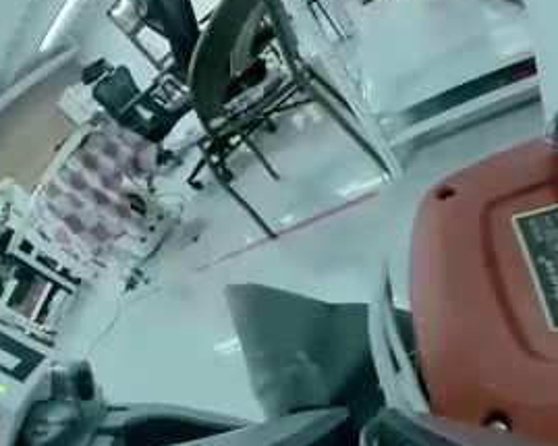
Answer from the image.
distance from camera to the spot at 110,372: 1419 mm.
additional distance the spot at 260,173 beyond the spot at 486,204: 1412 mm.
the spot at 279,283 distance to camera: 935 mm.
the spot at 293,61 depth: 825 mm.
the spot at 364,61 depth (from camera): 1145 mm.
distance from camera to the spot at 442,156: 788 mm.
